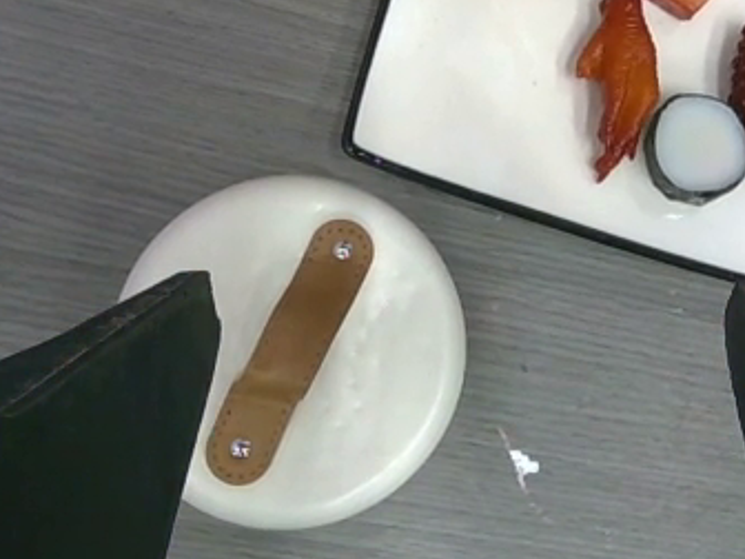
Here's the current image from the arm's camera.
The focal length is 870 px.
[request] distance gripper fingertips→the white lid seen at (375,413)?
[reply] about 12.3 centimeters
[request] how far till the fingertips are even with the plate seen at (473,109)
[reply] about 12.0 centimeters
